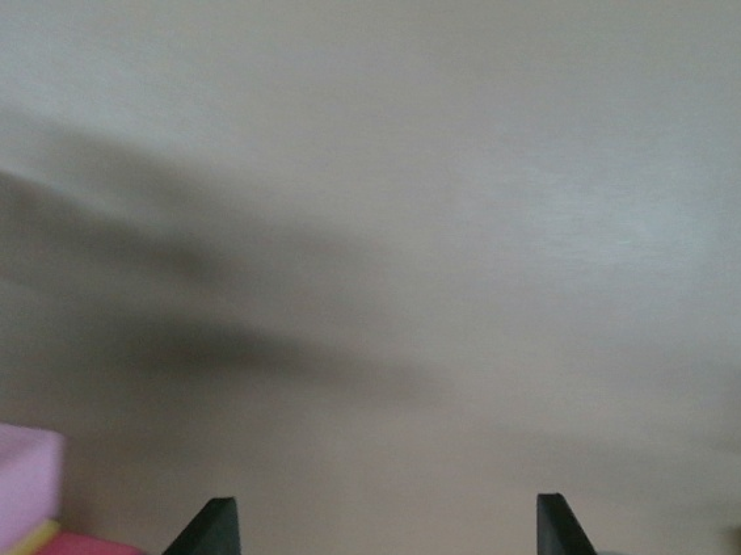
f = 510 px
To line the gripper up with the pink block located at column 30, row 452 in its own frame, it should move 25 cm to the left and 5 cm down.
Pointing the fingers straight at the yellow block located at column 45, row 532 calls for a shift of 25 cm to the left and 11 cm down.
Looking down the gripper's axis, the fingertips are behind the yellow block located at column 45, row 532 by 18 cm.
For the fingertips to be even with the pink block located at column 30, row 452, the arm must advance 17 cm.
